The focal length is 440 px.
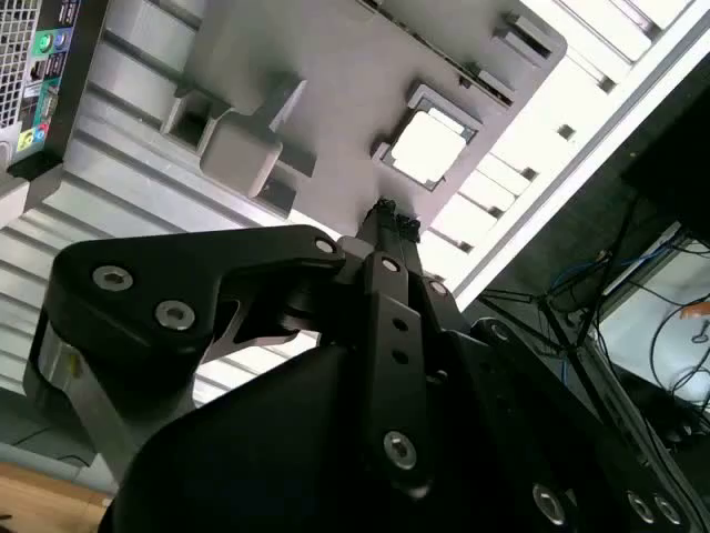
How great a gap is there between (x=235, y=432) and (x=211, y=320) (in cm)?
2.3

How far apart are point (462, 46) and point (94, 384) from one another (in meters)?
0.299

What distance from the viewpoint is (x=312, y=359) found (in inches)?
3.30

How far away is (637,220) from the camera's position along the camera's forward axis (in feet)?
4.184

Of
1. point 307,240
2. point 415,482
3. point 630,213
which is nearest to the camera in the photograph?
point 415,482

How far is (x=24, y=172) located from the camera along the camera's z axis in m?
0.301

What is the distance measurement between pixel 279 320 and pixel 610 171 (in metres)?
1.347

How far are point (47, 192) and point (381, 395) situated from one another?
360 millimetres

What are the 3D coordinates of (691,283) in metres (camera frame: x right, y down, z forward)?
(0.965, 0.055, 1.239)

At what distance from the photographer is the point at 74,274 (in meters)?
0.073

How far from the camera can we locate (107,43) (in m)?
0.303

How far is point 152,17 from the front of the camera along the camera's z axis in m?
0.294

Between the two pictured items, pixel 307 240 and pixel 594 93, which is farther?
pixel 594 93

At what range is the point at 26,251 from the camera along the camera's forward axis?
0.395m

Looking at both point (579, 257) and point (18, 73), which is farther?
point (579, 257)

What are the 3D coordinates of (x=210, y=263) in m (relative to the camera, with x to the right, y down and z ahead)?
(-0.030, 0.000, 0.092)

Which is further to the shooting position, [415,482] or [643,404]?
[643,404]

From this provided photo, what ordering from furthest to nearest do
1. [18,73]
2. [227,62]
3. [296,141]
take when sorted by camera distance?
[296,141] → [227,62] → [18,73]

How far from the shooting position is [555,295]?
1.307 metres

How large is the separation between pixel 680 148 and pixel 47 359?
54.49 inches

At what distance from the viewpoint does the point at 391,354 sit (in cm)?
8.5

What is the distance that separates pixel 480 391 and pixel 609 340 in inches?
59.45

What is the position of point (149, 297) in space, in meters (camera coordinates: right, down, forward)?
(-0.036, 0.006, 0.077)
